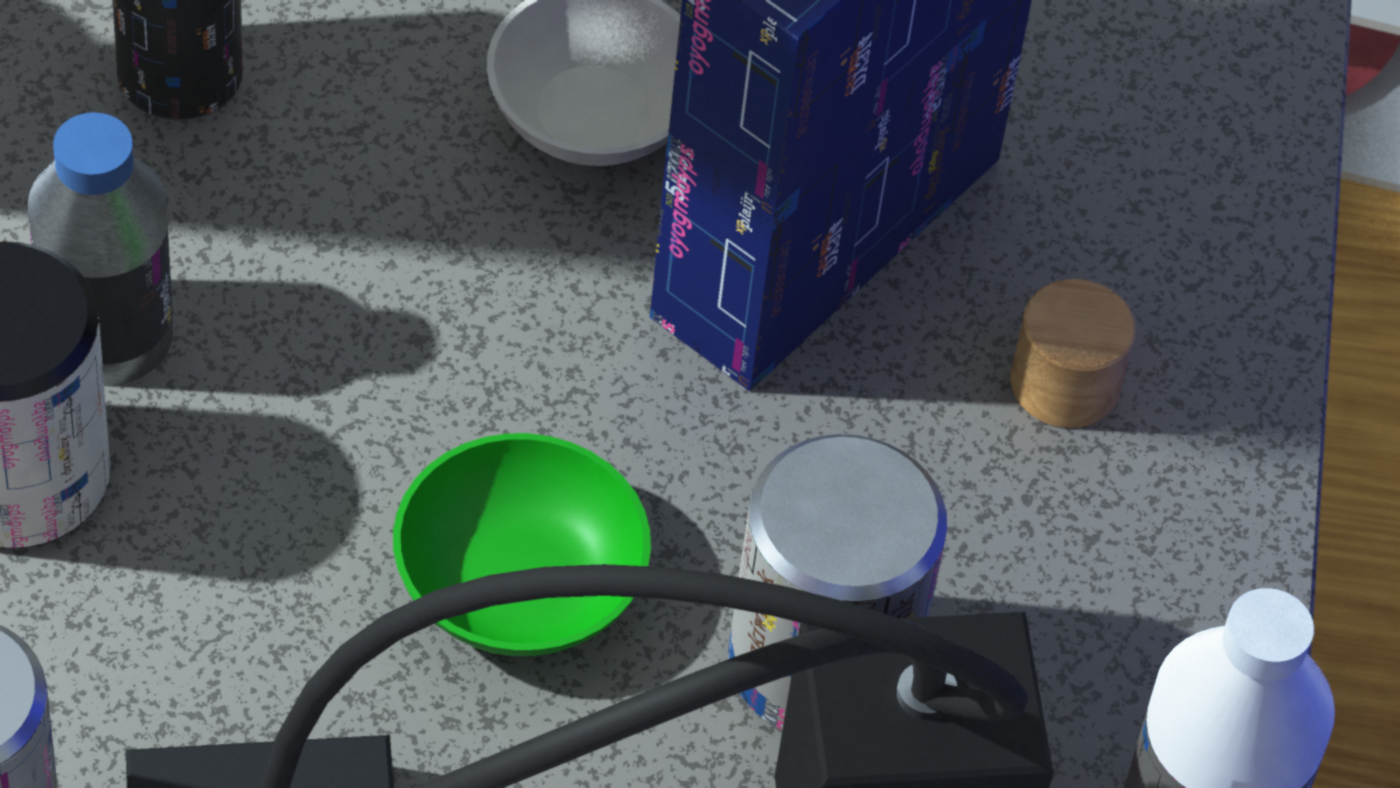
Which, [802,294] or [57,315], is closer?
[57,315]

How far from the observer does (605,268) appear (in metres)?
1.795

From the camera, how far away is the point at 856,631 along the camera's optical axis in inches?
55.13

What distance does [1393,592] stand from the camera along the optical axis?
9.017 feet

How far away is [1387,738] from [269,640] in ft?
3.851

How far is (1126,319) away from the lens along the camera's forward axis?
5.725 feet

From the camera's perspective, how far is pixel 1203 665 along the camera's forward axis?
153.1 centimetres

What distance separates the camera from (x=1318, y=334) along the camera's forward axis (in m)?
1.801

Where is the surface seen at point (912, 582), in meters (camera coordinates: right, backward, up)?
(0.078, -1.590, -0.069)

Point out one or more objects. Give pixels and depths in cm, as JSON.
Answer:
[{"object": "cylinder", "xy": [1072, 353], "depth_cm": 173.3}, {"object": "bowl", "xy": [587, 76], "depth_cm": 184.7}]

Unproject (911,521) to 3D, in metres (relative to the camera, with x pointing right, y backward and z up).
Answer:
(0.078, -1.601, -0.047)

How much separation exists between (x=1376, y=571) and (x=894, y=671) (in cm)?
125.3

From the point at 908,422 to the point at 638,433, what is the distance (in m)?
0.110

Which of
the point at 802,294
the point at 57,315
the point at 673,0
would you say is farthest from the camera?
the point at 673,0

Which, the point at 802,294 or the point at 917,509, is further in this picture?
the point at 802,294

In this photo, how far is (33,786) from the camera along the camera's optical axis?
5.052 feet

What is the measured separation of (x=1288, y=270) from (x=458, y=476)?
37.0 cm

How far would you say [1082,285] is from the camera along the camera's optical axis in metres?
1.753
